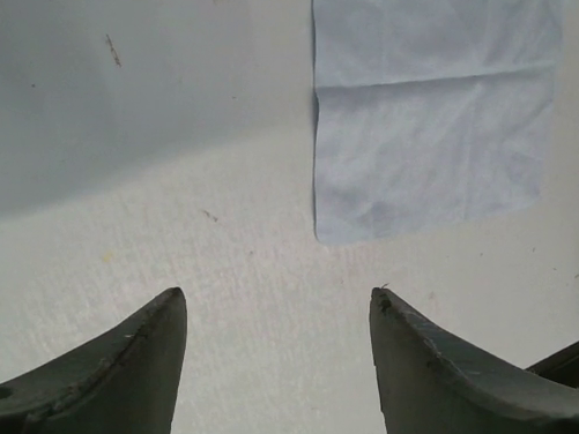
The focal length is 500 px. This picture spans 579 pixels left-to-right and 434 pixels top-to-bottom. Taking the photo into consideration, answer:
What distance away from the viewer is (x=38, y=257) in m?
0.178

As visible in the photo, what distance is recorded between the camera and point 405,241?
0.819ft

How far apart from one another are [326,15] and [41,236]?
0.137 metres

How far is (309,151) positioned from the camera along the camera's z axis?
213 millimetres

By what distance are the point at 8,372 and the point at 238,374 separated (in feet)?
0.317

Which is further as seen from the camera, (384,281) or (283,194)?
(384,281)

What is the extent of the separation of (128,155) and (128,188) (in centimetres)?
1.3

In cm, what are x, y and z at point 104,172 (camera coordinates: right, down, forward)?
(-6.7, -1.6, 18.0)

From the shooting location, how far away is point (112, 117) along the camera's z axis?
17.6cm

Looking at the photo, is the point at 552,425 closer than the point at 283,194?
Yes

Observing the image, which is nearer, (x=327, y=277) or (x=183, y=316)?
(x=183, y=316)

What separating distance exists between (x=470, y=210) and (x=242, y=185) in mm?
129

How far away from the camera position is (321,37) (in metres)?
0.201

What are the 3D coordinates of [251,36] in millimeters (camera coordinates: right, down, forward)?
(-14, -68, 189)

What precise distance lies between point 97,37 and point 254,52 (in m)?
0.056

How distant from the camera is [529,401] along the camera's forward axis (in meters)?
0.065

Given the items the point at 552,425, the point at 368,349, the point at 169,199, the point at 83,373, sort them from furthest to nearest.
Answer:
the point at 368,349, the point at 169,199, the point at 83,373, the point at 552,425

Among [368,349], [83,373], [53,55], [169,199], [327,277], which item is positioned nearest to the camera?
[83,373]

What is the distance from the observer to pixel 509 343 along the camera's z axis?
1.019ft

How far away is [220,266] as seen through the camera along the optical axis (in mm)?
211

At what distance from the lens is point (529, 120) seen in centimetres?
26.1

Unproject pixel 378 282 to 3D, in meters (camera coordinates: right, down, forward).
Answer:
(0.045, 0.033, 0.250)

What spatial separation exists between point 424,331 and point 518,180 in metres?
0.196
